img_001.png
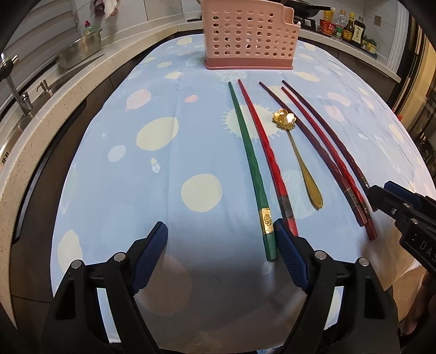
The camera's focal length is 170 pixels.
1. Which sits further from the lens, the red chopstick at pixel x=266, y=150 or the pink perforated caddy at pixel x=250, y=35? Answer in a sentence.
That would be the pink perforated caddy.
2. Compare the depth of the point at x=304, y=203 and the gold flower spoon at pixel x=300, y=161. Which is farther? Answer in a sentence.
The more distant is the gold flower spoon at pixel x=300, y=161.
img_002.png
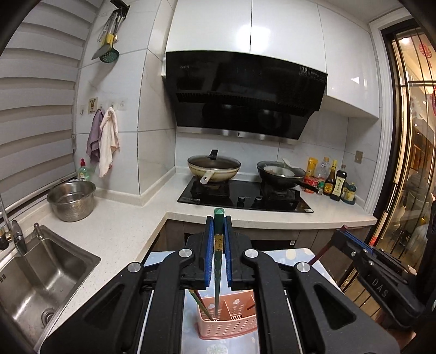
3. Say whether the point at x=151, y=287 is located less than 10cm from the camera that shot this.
Yes.
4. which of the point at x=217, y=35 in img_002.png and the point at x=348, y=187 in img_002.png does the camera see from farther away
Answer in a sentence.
It's the point at x=348, y=187 in img_002.png.
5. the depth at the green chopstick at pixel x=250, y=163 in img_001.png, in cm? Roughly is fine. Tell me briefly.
Looks like 15cm.
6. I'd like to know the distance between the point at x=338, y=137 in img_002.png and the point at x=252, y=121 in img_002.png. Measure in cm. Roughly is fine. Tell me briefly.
82cm or so.
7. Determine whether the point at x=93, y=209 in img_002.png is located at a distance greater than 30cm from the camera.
Yes.
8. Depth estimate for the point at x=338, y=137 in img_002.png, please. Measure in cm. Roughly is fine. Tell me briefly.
Roughly 116cm from the viewpoint.
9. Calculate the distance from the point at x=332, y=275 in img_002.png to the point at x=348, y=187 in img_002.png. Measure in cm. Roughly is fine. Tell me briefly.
About 68cm apart.
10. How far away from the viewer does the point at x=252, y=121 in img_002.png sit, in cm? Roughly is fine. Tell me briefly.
Maybe 106cm.
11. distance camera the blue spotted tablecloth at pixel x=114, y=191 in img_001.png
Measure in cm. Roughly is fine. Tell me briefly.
Estimated at 14cm.
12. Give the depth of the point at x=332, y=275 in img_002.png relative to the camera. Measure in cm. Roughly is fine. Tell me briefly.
Roughly 87cm from the viewpoint.
